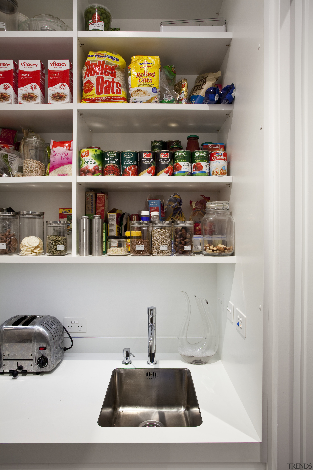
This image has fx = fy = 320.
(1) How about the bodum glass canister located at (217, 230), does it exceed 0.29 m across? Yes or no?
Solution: no
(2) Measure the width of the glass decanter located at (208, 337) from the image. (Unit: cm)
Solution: Just about 19.0 cm.
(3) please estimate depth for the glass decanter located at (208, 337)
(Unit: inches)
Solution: Its depth is about 60.3 in.
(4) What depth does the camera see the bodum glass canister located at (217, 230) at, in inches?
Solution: 52.4 in, roughly.
